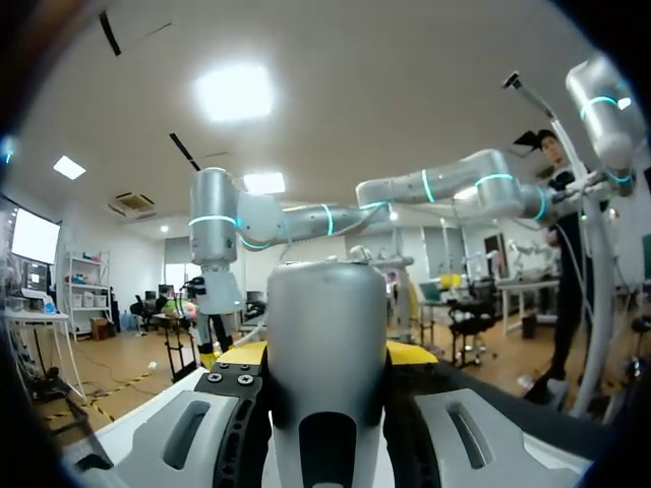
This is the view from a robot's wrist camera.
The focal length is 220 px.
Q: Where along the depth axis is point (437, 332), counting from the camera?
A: about 291cm
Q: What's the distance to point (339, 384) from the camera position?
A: about 7cm
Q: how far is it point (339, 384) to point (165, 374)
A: about 280cm
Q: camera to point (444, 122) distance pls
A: about 193cm
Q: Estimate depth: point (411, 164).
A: about 289cm
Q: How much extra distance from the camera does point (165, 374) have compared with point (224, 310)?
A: about 128cm
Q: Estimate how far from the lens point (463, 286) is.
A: about 427cm
